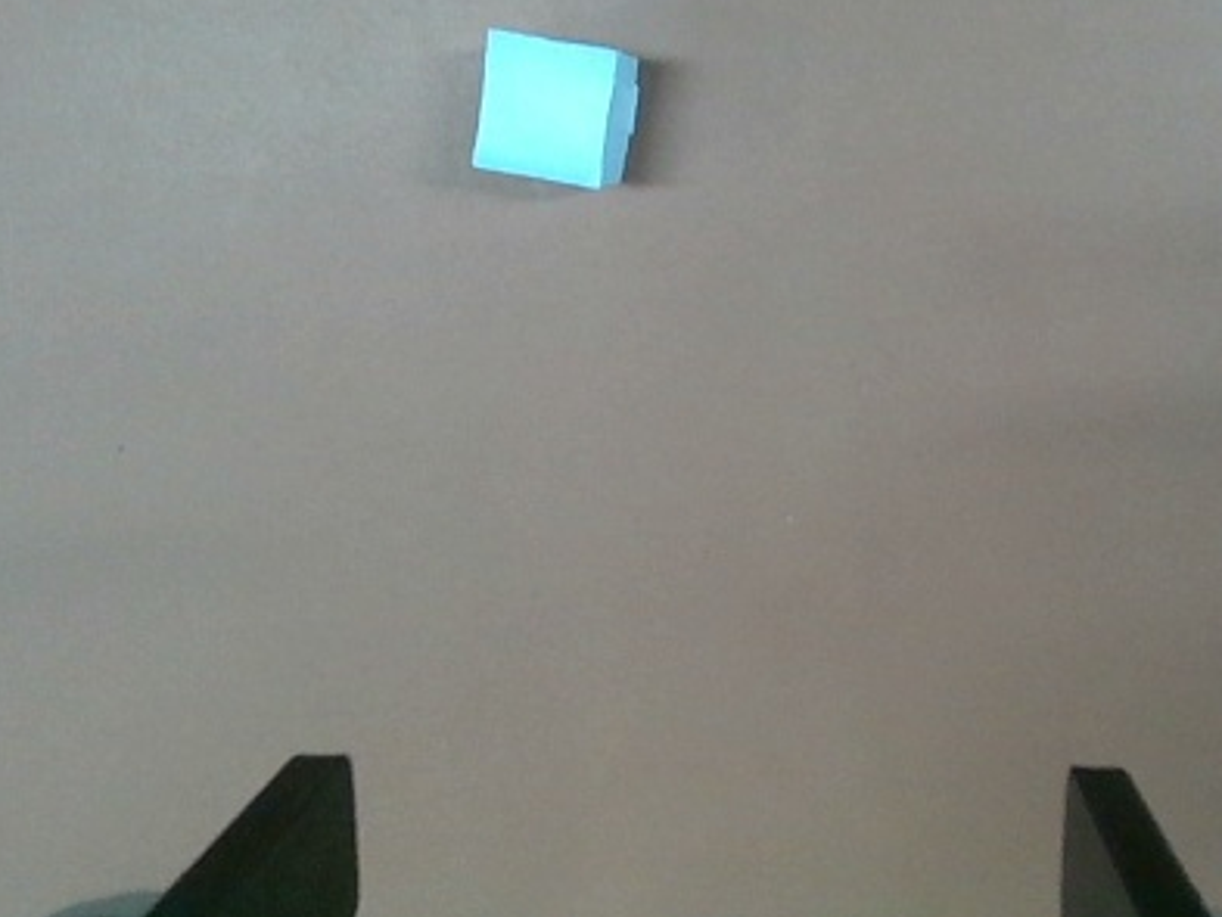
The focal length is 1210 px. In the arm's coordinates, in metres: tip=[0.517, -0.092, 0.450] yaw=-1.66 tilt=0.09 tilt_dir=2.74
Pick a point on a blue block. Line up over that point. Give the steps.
Blue block: at (555, 113)
Going straight down, the gripper lands at: (791, 351)
Gap right in the picture ≈ -0.101 m
Gap up in the picture ≈ 0.116 m
Picture right, in the arm's axes = (cos(yaw), sin(yaw)) = (cos(-1.66), sin(-1.66)) = (-0.089, -0.996)
Picture up, in the arm's axes = (-sin(yaw), cos(yaw)) = (0.996, -0.089)
Move = gap right × picture right + gap up × picture up = -0.101 × (-0.089, -0.996) + 0.116 × (0.996, -0.089) = (0.125, 0.090) m
Target = tip + move = (0.517, -0.092) + (0.125, 0.090) = (0.642, -0.002) m
Distance to move = √(0.125² + 0.090²) = 0.154 m
Lined up already (within 0.02 m)? 0.154 ≥ 0.02, so no
